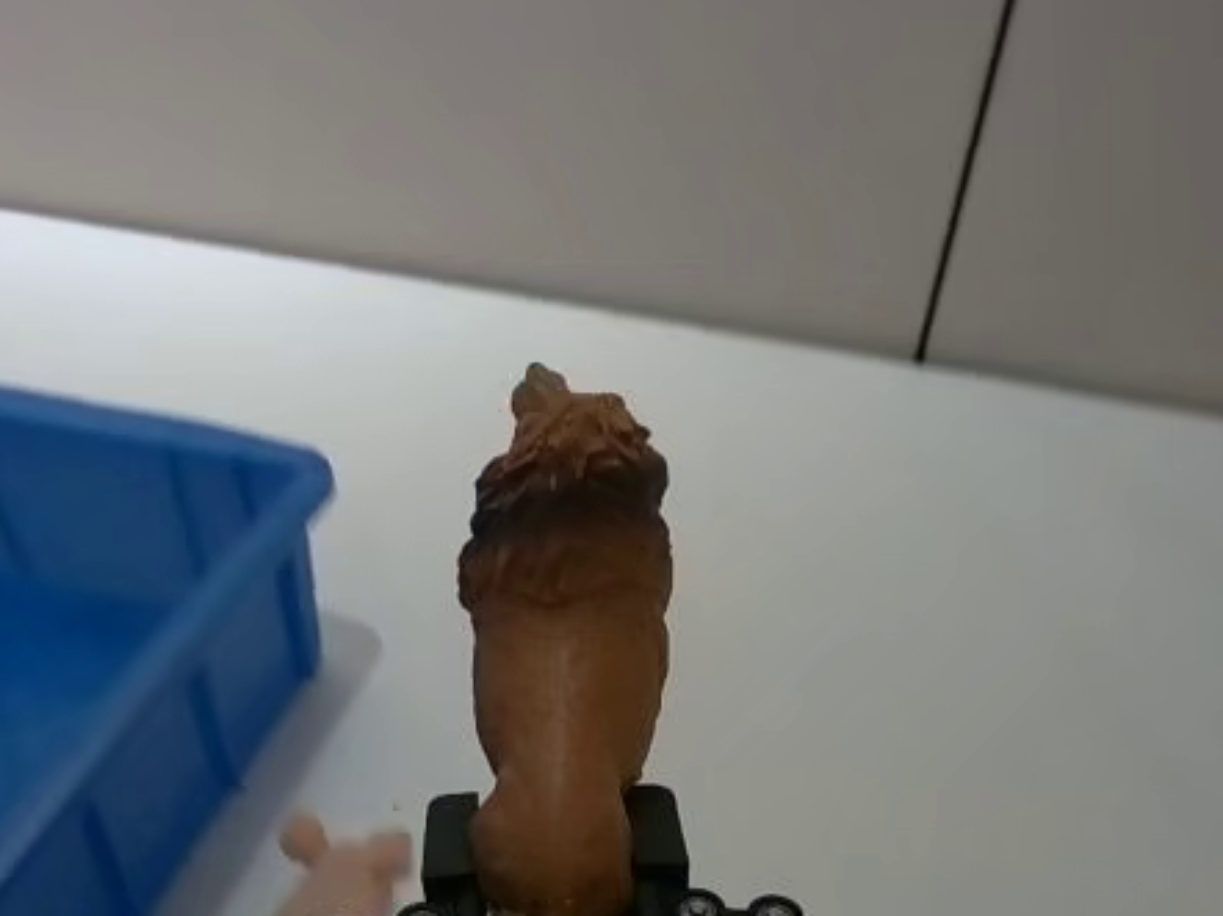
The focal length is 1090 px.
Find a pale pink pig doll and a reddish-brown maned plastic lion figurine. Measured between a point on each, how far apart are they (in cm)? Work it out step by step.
Pale pink pig doll: at (350, 878), depth ≈ 23.5 cm
Reddish-brown maned plastic lion figurine: at (565, 565), depth ≈ 16.6 cm
Difference in the image plane ≈ 8.1 cm
Depth difference = 23.5 − 16.6 = 6.9 cm
Distance = √(difference in the image plane² + depth difference²) = √(8.1² + 6.9²) = 10.6 cm
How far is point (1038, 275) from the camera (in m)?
0.469
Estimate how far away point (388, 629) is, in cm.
36.4
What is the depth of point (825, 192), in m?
0.482
